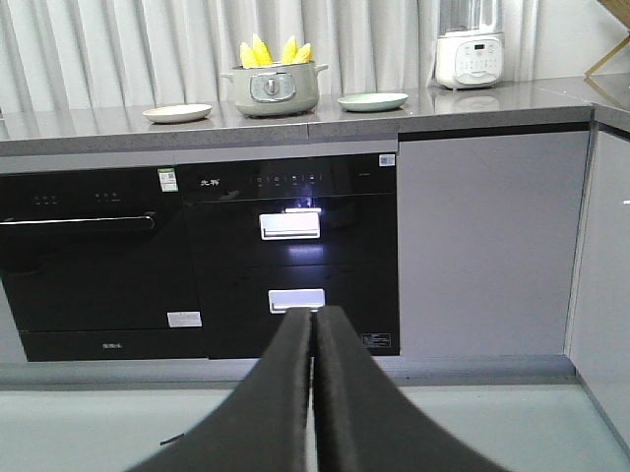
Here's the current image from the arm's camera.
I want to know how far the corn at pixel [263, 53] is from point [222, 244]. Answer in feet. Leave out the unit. 2.1
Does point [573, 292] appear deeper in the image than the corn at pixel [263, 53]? No
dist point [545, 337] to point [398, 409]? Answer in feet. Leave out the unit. 5.1
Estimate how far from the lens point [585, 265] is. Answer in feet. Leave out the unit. 4.3
